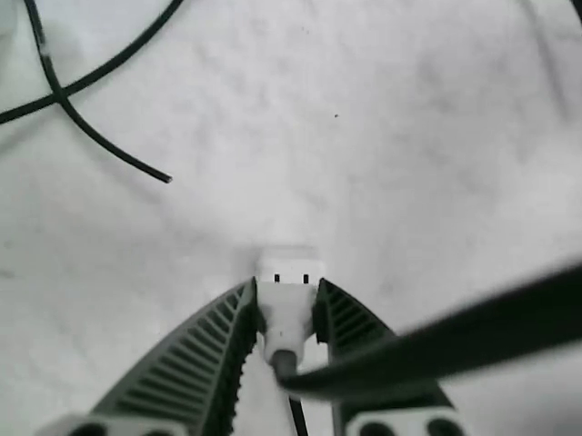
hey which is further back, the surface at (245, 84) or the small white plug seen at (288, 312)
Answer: the surface at (245, 84)
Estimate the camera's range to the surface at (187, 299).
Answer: about 189 millimetres
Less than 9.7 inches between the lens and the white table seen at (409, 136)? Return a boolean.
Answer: true
